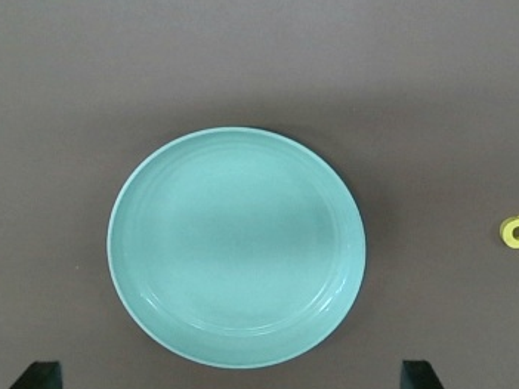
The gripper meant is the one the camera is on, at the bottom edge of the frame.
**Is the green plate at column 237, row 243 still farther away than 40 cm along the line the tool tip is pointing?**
nope

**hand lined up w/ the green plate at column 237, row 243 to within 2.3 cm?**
nope

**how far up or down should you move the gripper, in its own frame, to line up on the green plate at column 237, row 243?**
down 3.2 cm

